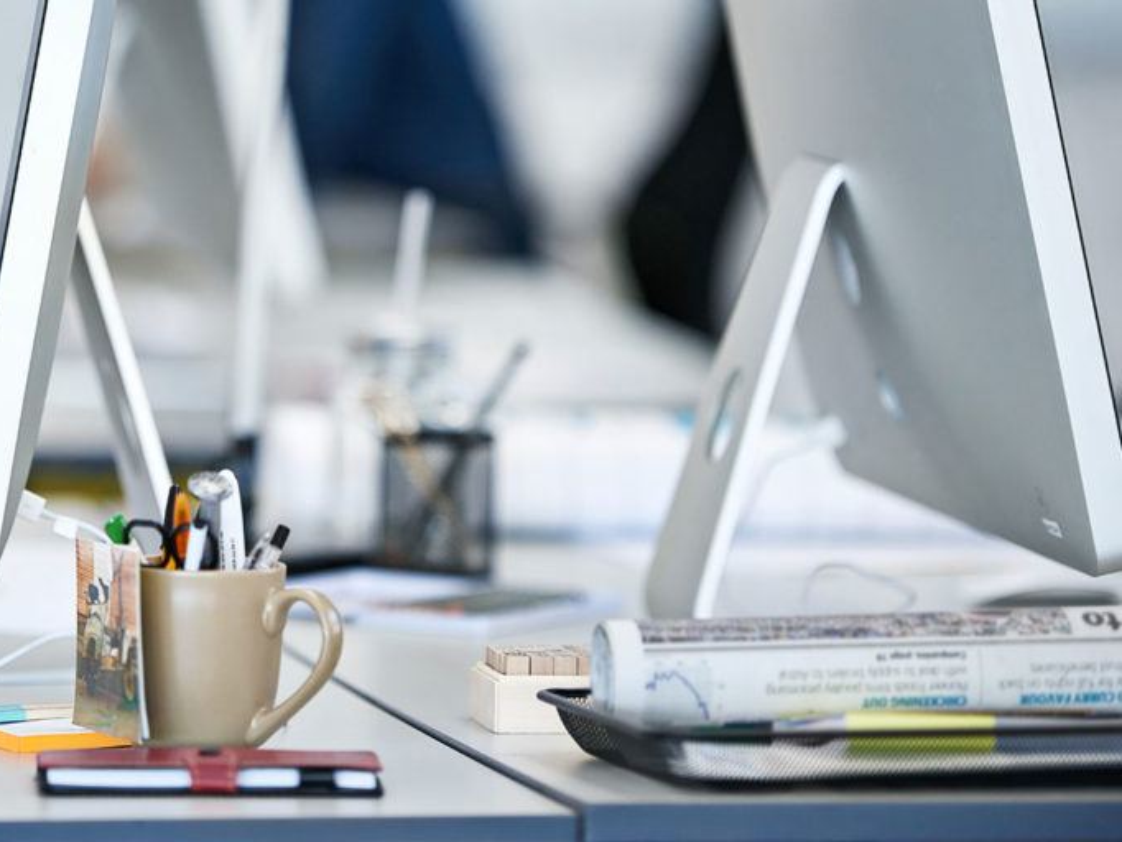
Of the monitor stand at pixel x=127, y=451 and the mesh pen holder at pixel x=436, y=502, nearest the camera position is the monitor stand.
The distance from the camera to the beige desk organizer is 4.4 ft.
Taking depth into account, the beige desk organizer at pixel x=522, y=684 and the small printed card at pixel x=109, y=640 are 0.8 ft apart.
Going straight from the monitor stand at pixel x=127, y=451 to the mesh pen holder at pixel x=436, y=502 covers 1.7 ft.
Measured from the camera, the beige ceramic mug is 4.0 ft away.
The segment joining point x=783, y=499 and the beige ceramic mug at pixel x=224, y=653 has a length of 4.5 ft.
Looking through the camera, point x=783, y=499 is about 8.1 ft away.
